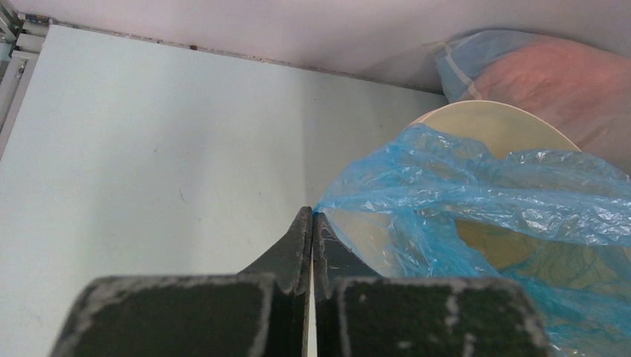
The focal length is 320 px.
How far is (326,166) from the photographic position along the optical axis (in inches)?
19.21

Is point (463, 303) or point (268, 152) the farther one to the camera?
point (268, 152)

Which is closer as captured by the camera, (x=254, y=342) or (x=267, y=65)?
(x=254, y=342)

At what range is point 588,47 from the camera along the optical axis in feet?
1.38

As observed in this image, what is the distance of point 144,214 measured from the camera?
1.307ft

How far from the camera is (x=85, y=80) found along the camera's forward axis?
17.06 inches

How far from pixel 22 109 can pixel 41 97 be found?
0.082 feet

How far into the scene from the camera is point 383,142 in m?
0.53

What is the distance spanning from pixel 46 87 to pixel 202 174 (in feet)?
0.76

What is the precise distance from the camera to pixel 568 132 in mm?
378

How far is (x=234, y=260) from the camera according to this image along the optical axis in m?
0.41

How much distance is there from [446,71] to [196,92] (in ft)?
1.27

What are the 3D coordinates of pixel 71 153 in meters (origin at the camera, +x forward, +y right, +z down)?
(0.399, -0.310, -0.033)

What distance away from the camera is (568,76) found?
40.2 centimetres

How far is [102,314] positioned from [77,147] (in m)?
0.47

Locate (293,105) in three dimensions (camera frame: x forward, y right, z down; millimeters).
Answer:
(508, -37, -118)

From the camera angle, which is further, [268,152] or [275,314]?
[268,152]

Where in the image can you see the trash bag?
[476,186]
